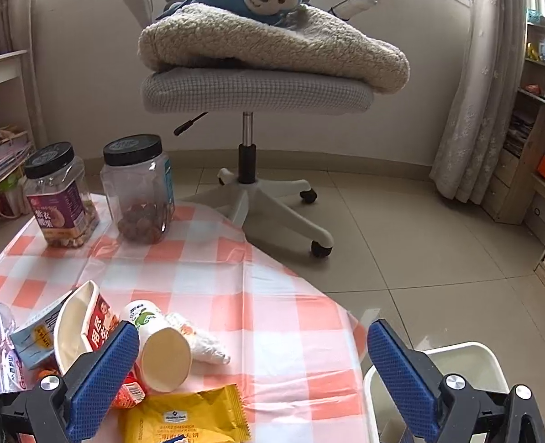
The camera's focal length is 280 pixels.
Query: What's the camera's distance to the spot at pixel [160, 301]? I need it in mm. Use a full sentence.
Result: Measured from the camera, the spot at pixel [160, 301] is 335 millimeters away.
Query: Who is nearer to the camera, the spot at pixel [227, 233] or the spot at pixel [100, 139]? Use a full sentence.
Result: Looking at the spot at pixel [227, 233] and the spot at pixel [100, 139], what sits nearer the lens is the spot at pixel [227, 233].
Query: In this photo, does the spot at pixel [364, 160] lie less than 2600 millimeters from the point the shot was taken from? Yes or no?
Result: Yes.
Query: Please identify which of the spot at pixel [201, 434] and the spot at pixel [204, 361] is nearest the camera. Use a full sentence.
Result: Of the spot at pixel [201, 434] and the spot at pixel [204, 361], the lower depth value goes to the spot at pixel [201, 434].
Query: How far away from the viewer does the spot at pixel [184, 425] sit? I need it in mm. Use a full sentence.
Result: In this image, the depth of the spot at pixel [184, 425] is roughly 204 millimeters.
